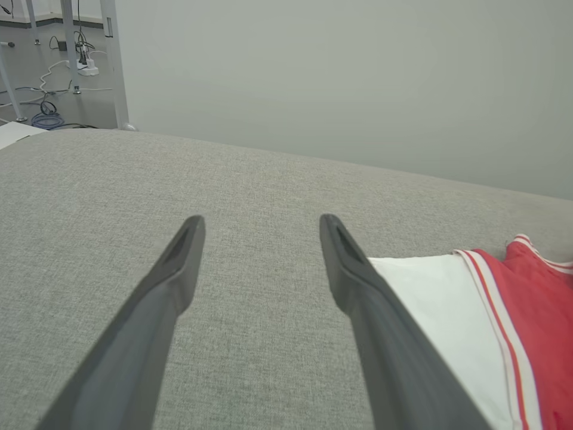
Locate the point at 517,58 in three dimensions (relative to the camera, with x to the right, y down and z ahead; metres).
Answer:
(0.406, -0.275, 0.536)

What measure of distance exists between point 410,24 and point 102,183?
0.54 meters

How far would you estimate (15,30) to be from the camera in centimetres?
183.5

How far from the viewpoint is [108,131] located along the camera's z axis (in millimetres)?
382

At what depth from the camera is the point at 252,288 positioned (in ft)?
0.70

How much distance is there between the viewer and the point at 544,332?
23.1 centimetres

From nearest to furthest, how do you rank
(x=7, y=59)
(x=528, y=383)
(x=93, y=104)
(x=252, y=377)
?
1. (x=252, y=377)
2. (x=528, y=383)
3. (x=93, y=104)
4. (x=7, y=59)

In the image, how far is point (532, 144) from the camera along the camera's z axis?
0.64m

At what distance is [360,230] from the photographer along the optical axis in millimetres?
289

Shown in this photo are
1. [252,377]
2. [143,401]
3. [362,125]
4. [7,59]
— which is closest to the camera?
[143,401]

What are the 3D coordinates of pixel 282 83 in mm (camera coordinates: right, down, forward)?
(-8, -259, 566)

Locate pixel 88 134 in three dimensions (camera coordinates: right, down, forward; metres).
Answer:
(-0.270, -0.111, 0.365)

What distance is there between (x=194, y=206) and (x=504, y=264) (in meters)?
0.29

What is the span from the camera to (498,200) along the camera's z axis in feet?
1.37

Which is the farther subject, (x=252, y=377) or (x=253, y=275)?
(x=253, y=275)

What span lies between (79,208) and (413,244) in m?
0.31

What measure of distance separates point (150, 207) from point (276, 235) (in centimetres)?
11.9

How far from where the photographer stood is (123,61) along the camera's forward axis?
1.775 ft

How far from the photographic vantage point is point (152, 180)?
0.29m

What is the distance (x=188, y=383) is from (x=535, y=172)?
81.9cm

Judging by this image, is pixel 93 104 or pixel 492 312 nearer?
pixel 492 312

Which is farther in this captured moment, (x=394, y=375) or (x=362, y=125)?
(x=362, y=125)

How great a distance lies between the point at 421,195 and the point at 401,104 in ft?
0.97
